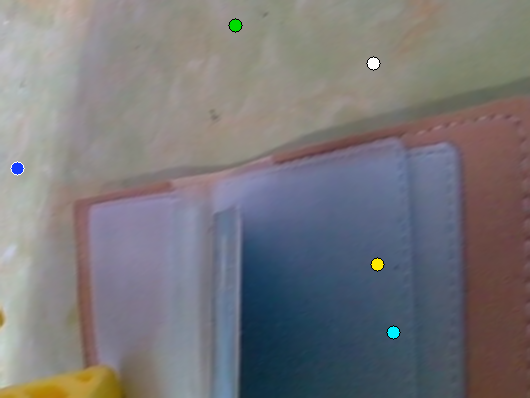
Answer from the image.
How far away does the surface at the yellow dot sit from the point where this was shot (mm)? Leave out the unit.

103

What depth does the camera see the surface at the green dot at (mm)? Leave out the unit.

156

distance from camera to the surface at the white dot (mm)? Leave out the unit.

119

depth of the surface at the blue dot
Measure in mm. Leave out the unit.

292

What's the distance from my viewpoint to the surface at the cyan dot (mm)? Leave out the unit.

100

